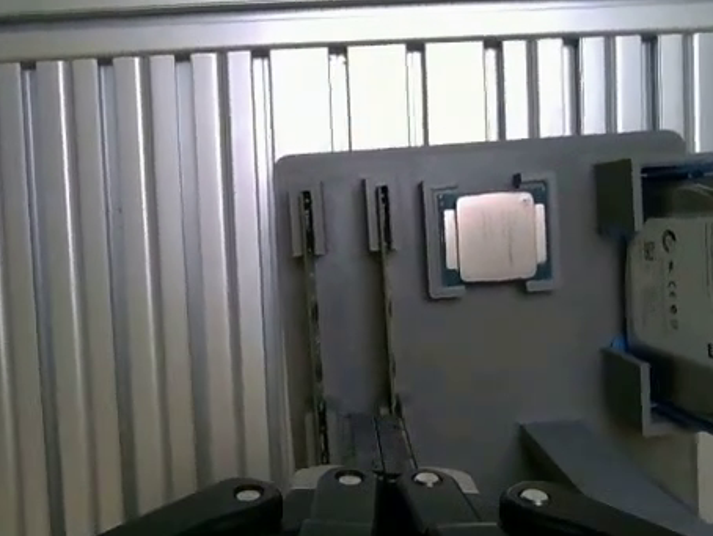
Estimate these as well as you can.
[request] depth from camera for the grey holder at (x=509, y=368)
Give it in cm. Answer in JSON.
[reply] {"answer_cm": 31.9}
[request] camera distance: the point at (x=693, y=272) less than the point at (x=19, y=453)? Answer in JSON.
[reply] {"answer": true}
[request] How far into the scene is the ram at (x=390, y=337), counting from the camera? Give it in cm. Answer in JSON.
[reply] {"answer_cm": 31.2}
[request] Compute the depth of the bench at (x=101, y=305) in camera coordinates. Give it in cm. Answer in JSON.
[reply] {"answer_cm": 31.6}
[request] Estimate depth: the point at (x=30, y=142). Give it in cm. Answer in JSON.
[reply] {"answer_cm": 30.8}
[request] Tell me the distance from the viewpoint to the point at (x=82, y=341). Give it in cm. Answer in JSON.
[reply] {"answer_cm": 31.6}
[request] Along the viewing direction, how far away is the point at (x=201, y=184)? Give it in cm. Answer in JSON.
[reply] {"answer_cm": 31.4}
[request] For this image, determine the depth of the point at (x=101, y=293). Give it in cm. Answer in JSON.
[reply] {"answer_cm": 31.5}
